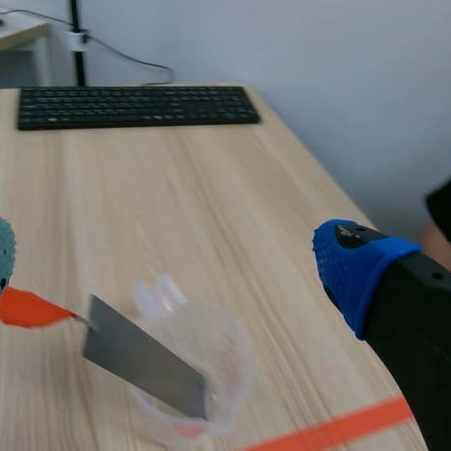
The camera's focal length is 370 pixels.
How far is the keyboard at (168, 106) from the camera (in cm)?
64.9
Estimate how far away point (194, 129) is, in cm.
64.1
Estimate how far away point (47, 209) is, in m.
0.463
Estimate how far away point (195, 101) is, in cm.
68.3
